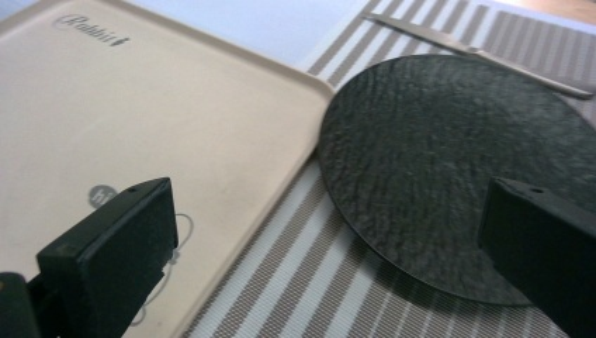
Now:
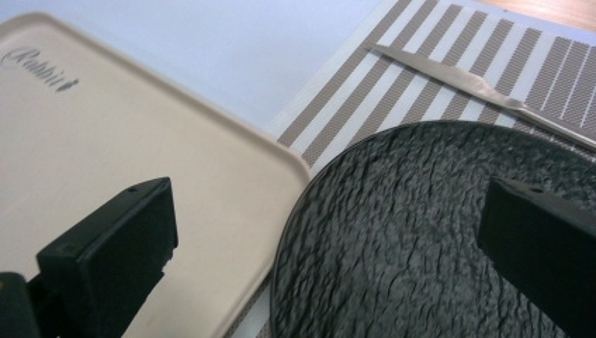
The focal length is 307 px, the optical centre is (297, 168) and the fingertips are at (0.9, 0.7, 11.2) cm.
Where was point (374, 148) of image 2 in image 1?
[380, 71]
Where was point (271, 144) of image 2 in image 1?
[304, 74]
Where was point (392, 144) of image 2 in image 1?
[393, 69]
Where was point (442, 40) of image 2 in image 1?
[419, 11]
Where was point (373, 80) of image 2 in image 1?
[371, 37]
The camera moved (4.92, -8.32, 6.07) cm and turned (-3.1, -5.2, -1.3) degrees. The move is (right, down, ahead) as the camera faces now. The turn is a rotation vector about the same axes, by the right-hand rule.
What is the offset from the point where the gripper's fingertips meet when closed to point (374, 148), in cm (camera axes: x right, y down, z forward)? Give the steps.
Same point in image 1: (380, 71)
Lens distortion: small
With the camera's turn undone = (380, 71) rotated by (3.1, 5.2, 1.3) degrees = (415, 51)
Disparity in y = 51 - 148 = -97 px
Pixels from centre = 51 - 168 = -117 px
Depth = (focal length * move down - pixels from centre * move ahead) / disparity = (307 * (-8.32) - (-117) * 6.07) / (-97) = (-2554.24 - (-710.19)) / (-97) = -1844.05 / (-97) = 19.0 cm
Right of the camera = (x - centre x) * depth / focal length = (374 - 297) * 19.0 / 307 = 4.8 cm
Down from the camera = (y - centre y) * depth / focal length = (148 - 168) * 19.0 / 307 = -1.2 cm
From the fingertips = (right, down, depth) - fingertips = (4.8, -1.2, 19.0) - (0.9, 0.7, 11.2) = (3.9, -1.9, 7.8) cm
Between the fingers? no
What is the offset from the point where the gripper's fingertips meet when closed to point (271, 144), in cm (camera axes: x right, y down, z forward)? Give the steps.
Same point in image 1: (304, 74)
Lens distortion: small
With the camera's turn undone = (304, 74) rotated by (3.1, 5.2, 1.3) degrees = (335, 55)
Disparity in y = 55 - 144 = -89 px
Pixels from centre = 55 - 168 = -113 px
Depth = (focal length * move down - pixels from centre * move ahead) / disparity = (307 * (-8.32) - (-113) * 6.07) / (-89) = (-2554.24 - (-685.91)) / (-89) = -1868.33 / (-89) = 21.0 cm
Right of the camera = (x - centre x) * depth / focal length = (271 - 297) * 21.0 / 307 = -1.8 cm
Down from the camera = (y - centre y) * depth / focal length = (144 - 168) * 21.0 / 307 = -1.6 cm
From the fingertips = (right, down, depth) - fingertips = (-1.8, -1.6, 21.0) - (0.9, 0.7, 11.2) = (-2.7, -2.3, 9.8) cm
Between the fingers? no
